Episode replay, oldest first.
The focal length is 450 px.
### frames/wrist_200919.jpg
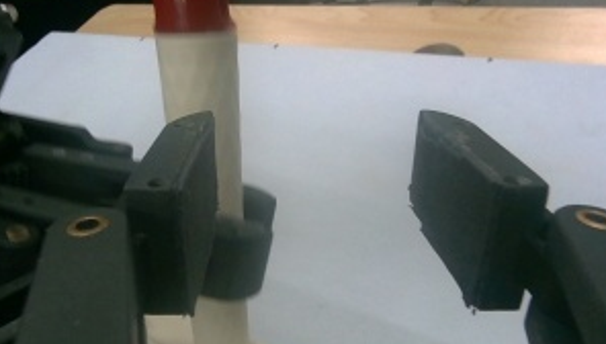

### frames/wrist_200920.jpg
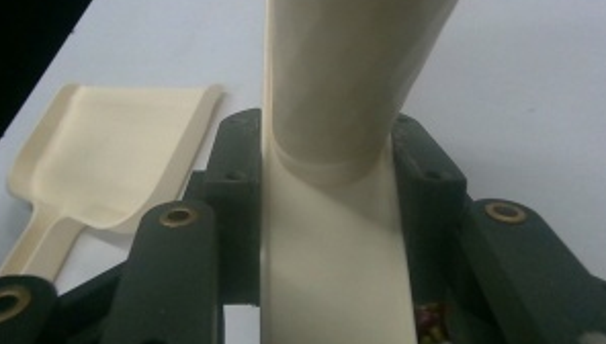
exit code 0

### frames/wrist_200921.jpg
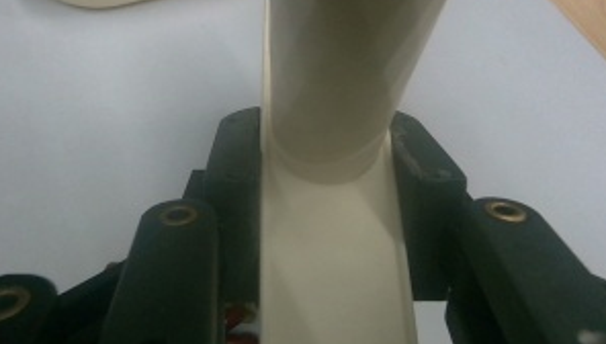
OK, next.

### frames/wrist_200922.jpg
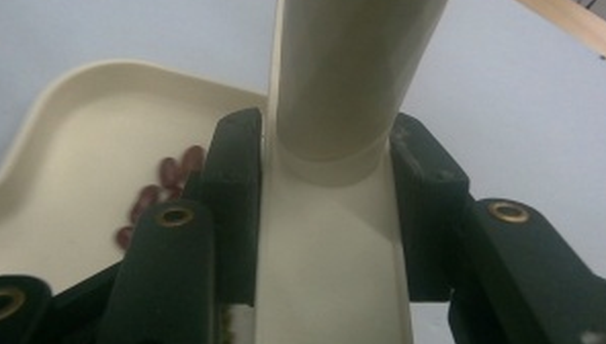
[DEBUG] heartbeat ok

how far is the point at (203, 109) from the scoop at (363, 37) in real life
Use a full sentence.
Going straight from the scoop at (363, 37) to the point at (203, 109) covers 140 millimeters.
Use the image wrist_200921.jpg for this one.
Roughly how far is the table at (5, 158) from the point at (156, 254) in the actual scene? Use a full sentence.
The estimated distance from the point at (156, 254) to the table at (5, 158) is 127 millimeters.
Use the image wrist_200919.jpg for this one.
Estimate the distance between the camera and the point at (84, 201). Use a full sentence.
Measured from the camera, the point at (84, 201) is 156 millimeters away.
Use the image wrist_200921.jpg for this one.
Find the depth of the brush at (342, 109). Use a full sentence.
The photo places the brush at (342, 109) at a depth of 75 millimeters.
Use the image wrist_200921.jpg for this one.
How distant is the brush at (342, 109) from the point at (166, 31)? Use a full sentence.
Measured point to point, the point at (166, 31) and the brush at (342, 109) are 152 millimeters apart.
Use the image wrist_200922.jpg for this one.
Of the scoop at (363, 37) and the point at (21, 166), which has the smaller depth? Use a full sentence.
Between the scoop at (363, 37) and the point at (21, 166), the one closer to the camera is the scoop at (363, 37).
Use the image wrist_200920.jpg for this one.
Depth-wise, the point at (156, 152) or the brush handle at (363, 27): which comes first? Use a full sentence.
Between the point at (156, 152) and the brush handle at (363, 27), the one closer to the camera is the brush handle at (363, 27).
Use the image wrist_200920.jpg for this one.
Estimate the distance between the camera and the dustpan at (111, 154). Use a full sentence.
From the lens, the dustpan at (111, 154) is about 298 millimeters away.
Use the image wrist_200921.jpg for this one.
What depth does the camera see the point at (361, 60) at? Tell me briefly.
The point at (361, 60) is at a depth of 66 millimeters.
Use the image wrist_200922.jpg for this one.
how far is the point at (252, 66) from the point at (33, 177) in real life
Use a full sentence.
Going straight from the point at (33, 177) to the point at (252, 66) covers 110 millimeters.
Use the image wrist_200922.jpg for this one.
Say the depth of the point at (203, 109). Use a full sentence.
The point at (203, 109) lies at roughly 195 millimeters from the camera.
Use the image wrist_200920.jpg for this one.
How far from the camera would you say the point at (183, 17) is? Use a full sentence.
As far as I can tell, the point at (183, 17) is 339 millimeters from the camera.
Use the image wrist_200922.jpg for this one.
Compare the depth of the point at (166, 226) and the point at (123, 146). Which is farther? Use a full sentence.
For the point at (166, 226) versus the point at (123, 146), the deeper object is the point at (123, 146).
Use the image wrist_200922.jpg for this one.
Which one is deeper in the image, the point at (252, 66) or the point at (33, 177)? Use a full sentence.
Between the point at (33, 177) and the point at (252, 66), the greater distance from the camera belongs to the point at (252, 66).
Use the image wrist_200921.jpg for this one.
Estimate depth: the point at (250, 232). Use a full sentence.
In camera coordinates, the point at (250, 232) has a depth of 81 millimeters.
